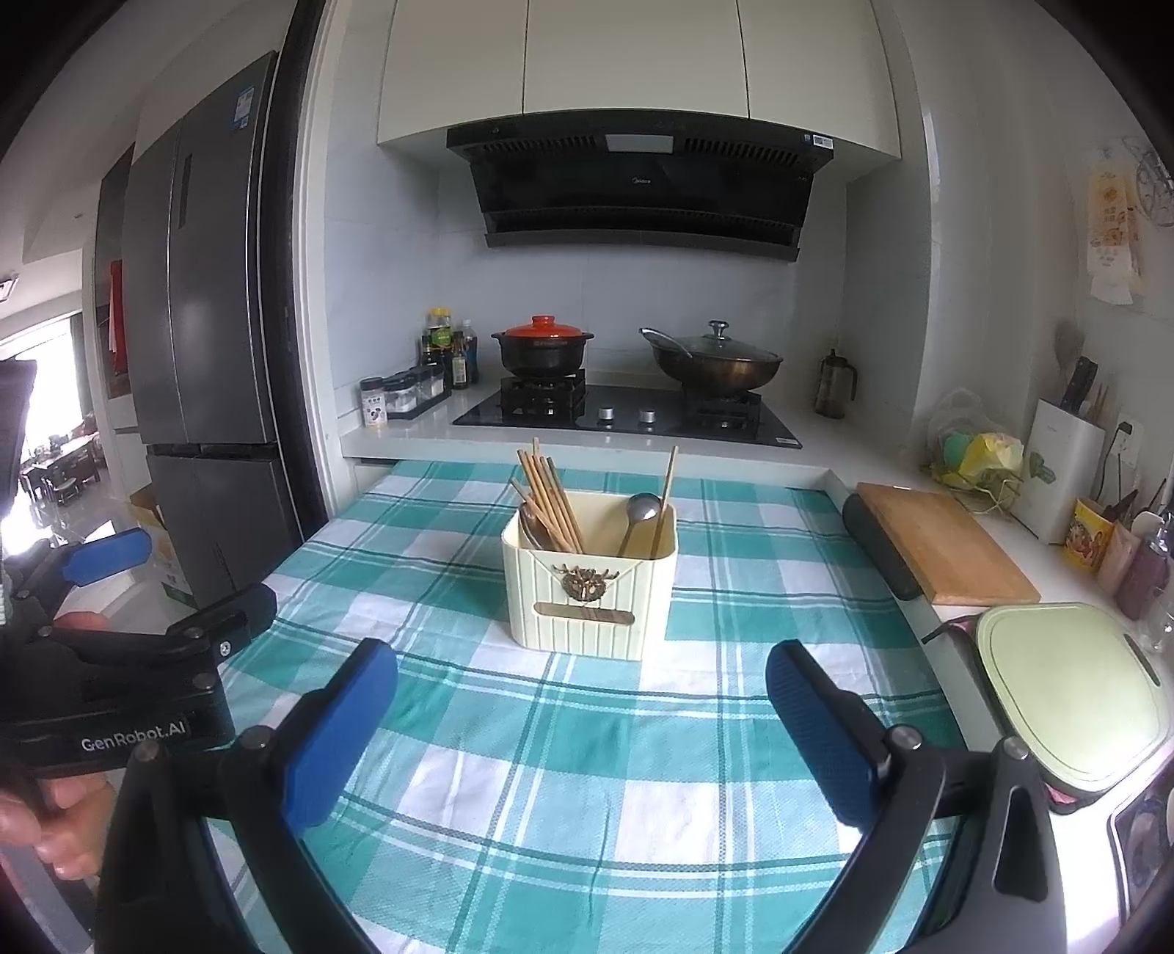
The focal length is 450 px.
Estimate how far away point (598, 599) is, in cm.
41.1
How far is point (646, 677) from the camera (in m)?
0.42
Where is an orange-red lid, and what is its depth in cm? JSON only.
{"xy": [544, 326], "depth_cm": 102.9}
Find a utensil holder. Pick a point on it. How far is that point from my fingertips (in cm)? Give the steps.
Where the fingertips would meet: at (583, 631), depth ≈ 12.9 cm
Utensil holder: at (588, 604), depth ≈ 41.6 cm
Forward = object depth - fingertip depth = 41.6 - 12.9 = 28.7 cm
Right of the fingertips ≈ 0.7 cm
Down from the fingertips ≈ 5.4 cm
Distance = sqrt(forward^2 + right^2 + down^2) = sqrt(28.7^2 + 0.7^2 + 5.4^2) = 29.2 cm
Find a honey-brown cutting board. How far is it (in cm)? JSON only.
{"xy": [955, 561], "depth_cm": 43.7}
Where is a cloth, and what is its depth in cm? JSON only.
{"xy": [527, 800], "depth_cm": 30.0}
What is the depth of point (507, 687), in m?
0.41
